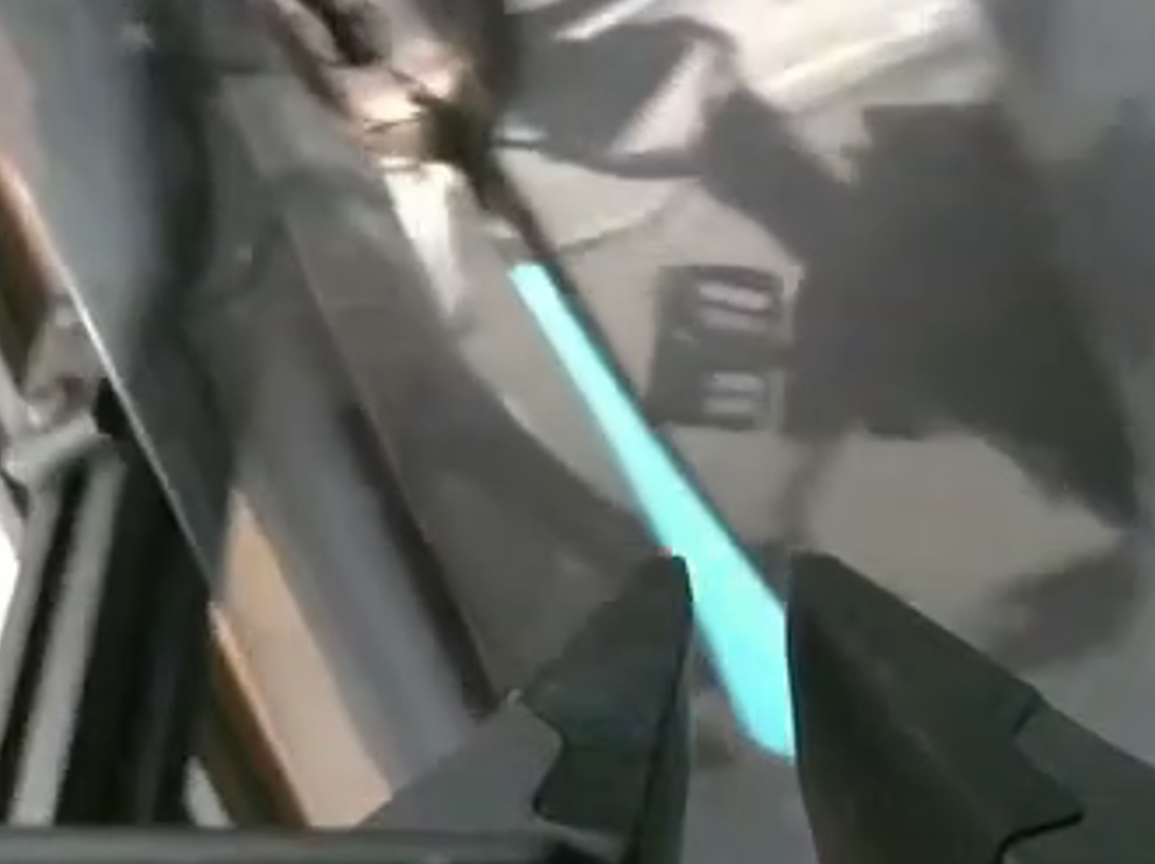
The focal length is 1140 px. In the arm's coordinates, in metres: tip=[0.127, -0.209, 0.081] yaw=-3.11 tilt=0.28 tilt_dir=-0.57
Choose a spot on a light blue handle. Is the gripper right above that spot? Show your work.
Light blue handle: pixel (736, 606)
Where the gripper would land: (810, 416)
Gap right in the image: about -0.013 m
Gap up in the image: about -0.038 m
Image right, in the arm's axes = (cos(yaw), sin(yaw)) = (cos(-3.11), sin(-3.11)) = (-1.000, -0.032)
Image up, in the arm's axes = (-sin(yaw), cos(yaw)) = (0.032, -1.000)
Move = gap right * image right + gap up * image up = -0.013 * (-1.000, -0.032) + (-0.038) * (0.032, -1.000) = (0.012, 0.038) m
New position = tip + move = (0.127, -0.209) + (0.012, 0.038) = (0.139, -0.171) m
Distance to move = sqrt(0.012^2 + 0.038^2) = 0.040 m
Lined up (within 0.02 m)? 0.040 >= 0.02, so no
